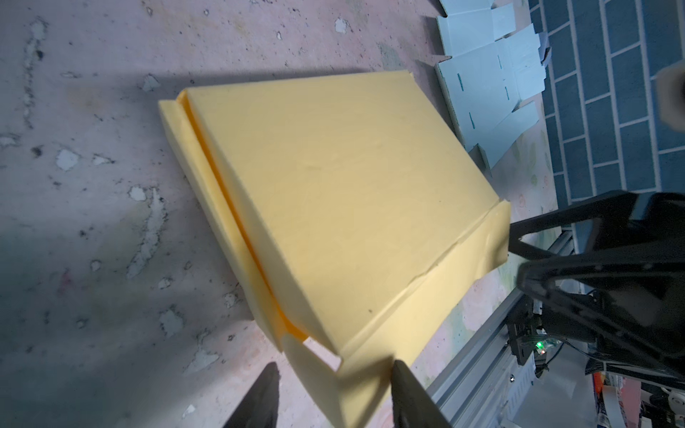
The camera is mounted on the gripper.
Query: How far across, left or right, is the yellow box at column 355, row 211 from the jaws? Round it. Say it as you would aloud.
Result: one centimetre right
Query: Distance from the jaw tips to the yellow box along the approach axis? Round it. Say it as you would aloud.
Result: three centimetres
